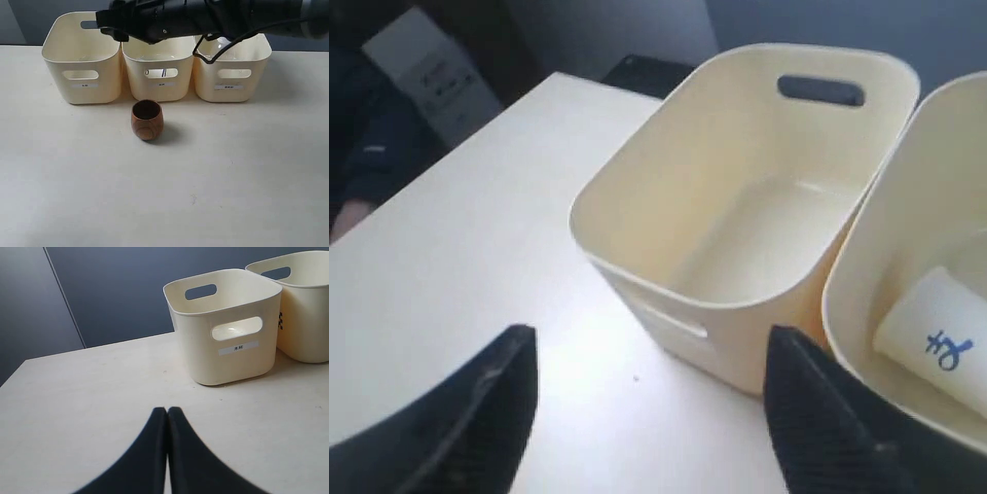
> Before grasping the paper cup at 936,334, does the gripper need to go left? Write 1 for yes and 0 for no.
0
> What distance along the pointing axis separates the jaws from the paper cup at 936,334? A rough figure will do. Tell me briefly.
About 16 cm, forward only.
